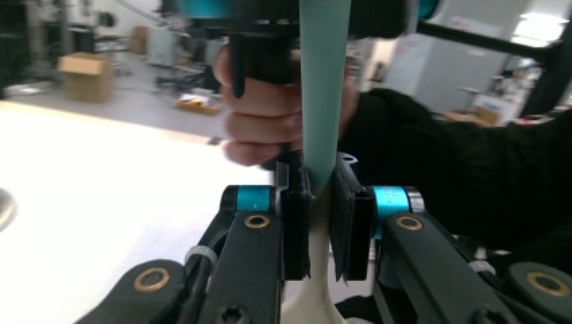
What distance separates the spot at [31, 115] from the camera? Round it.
0.5 m.
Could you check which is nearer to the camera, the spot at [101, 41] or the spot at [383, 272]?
The spot at [383, 272].
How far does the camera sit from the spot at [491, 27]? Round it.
3.5 m.
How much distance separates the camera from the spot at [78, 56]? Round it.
2.6 m.
